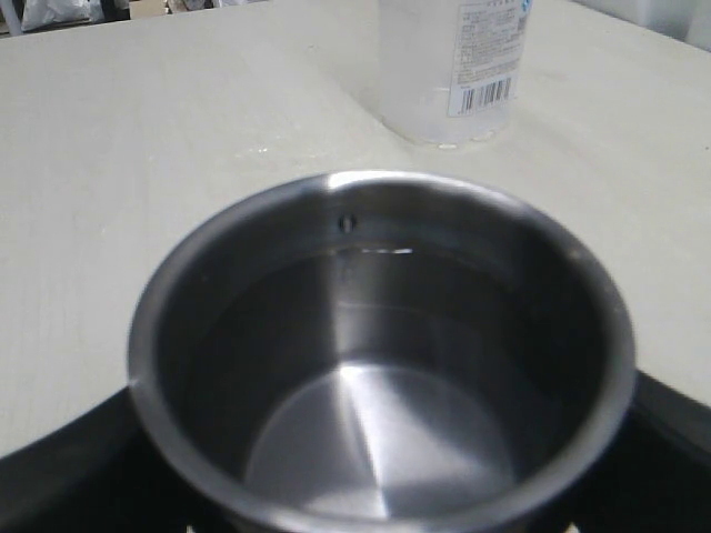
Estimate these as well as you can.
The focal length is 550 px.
[INFO] the surface at (317, 383) depth (centimetres): 12.8
[INFO] the surface at (477, 82) camera distance (centimetres): 30.1
[INFO] cup pixel: (372, 445)
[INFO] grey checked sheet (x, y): grey checked sheet not visible
